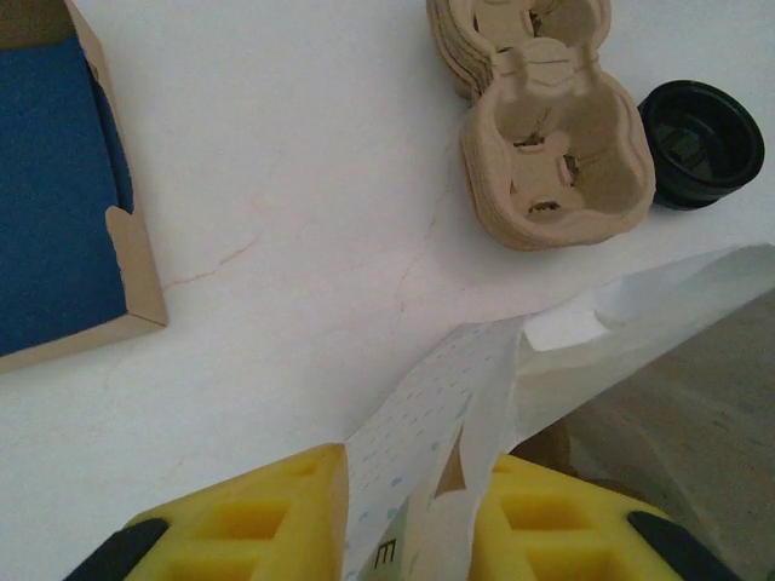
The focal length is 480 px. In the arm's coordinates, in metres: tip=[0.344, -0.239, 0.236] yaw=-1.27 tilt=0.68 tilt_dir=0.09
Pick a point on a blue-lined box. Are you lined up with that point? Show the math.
Blue-lined box: pixel (56, 206)
Spot straight below the gripper: (341, 416)
Error right in the picture ~ -0.180 m
Error up in the picture ~ 0.131 m
Picture right, in the arm's axes = (cos(yaw), sin(yaw)) = (cos(-1.27), sin(-1.27)) = (0.296, -0.955)
Picture up, in the arm's axes = (-sin(yaw), cos(yaw)) = (0.955, 0.296)
Move = error right * picture right + error up * picture up = -0.180 * (0.296, -0.955) + 0.131 * (0.955, 0.296) = (0.072, 0.211) m
Target = tip + move = (0.344, -0.239) + (0.072, 0.211) = (0.416, -0.028) m
Distance to move = sqrt(0.072**2 + 0.211**2) = 0.223 m
Lined up (within 0.02 m)? 0.223 >= 0.02, so no
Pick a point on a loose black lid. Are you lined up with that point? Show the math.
Loose black lid: pixel (701, 143)
Spot straight below the gripper: (341, 416)
Error right in the picture ~ 0.260 m
Error up in the picture ~ 0.190 m
Picture right, in the arm's axes = (cos(yaw), sin(yaw)) = (cos(-1.27), sin(-1.27)) = (0.296, -0.955)
Picture up, in the arm's axes = (-sin(yaw), cos(yaw)) = (0.955, 0.296)
Move = error right * picture right + error up * picture up = 0.260 * (0.296, -0.955) + 0.190 * (0.955, 0.296) = (0.258, -0.192) m
Target = tip + move = (0.344, -0.239) + (0.258, -0.192) = (0.602, -0.431) m
Distance to move = sqrt(0.258**2 + (-0.192)**2) = 0.322 m
Lined up (within 0.02 m)? 0.322 >= 0.02, so no
